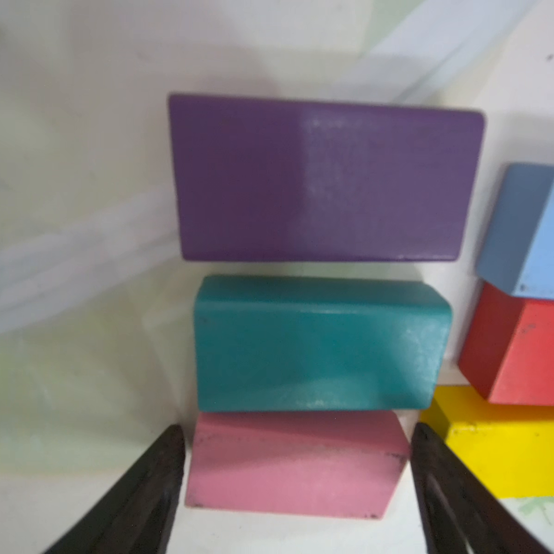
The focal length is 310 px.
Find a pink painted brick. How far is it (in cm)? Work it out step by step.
Location: (289, 472)
Opposite edges: (192, 458), (404, 465)
Apparent size = √((404 - 192)² + (465 - 458)²) = 212 px
Real size ≈ 5.7 cm
Depth = focal length × real size / apparent size = 310 × 5.7 / 212 = 8.3 cm
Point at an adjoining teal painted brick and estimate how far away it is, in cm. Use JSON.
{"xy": [317, 345], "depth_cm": 7.4}
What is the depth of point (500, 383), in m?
0.082
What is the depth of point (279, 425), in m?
0.082
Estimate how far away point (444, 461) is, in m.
0.077
